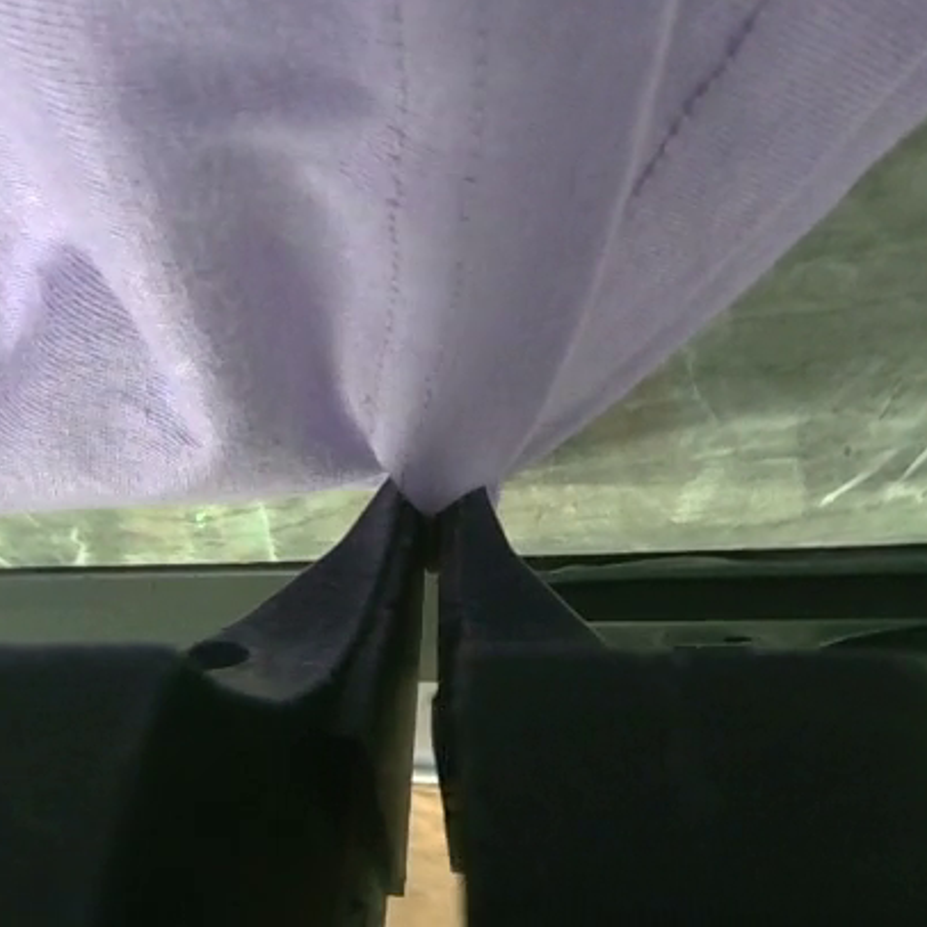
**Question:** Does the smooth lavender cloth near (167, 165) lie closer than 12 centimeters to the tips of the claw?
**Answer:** Yes

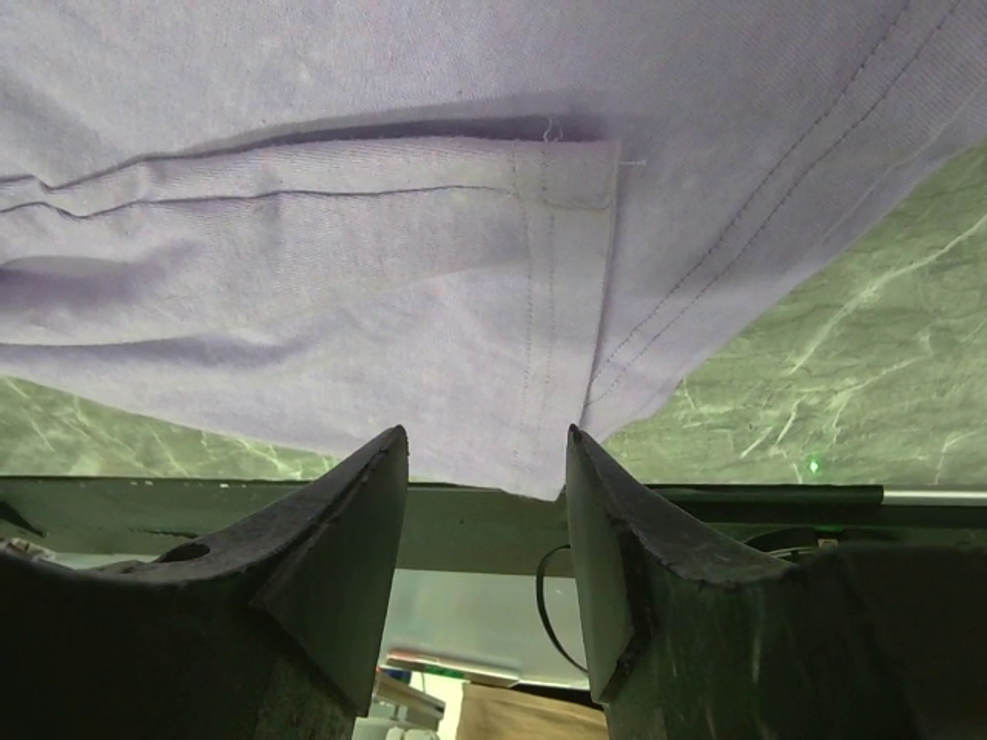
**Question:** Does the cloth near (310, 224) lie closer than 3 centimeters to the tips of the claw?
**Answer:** No

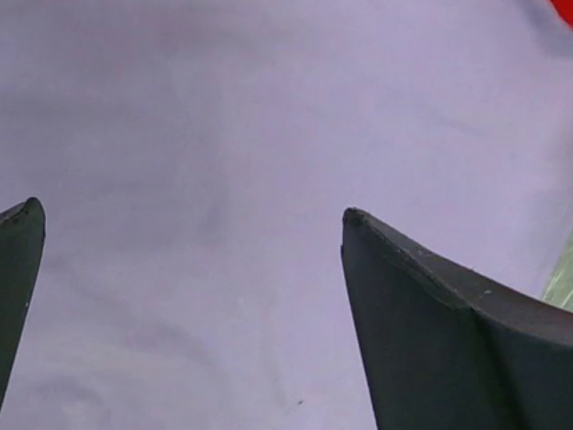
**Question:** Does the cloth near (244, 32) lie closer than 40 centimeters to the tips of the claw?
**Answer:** Yes

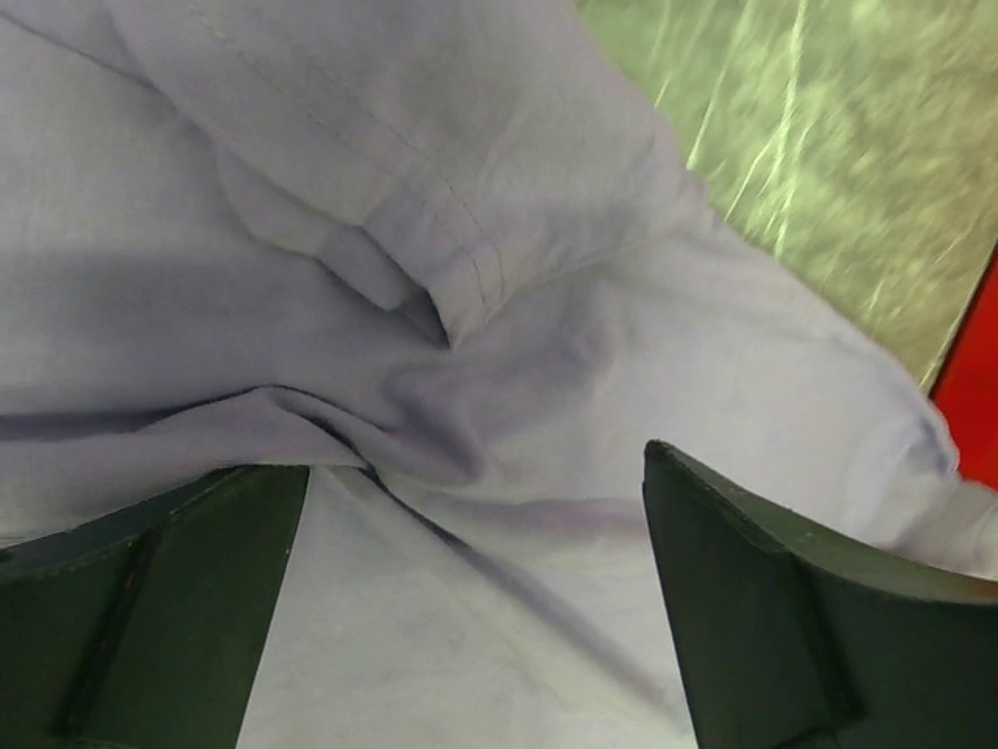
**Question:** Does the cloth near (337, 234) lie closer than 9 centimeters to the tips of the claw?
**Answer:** Yes

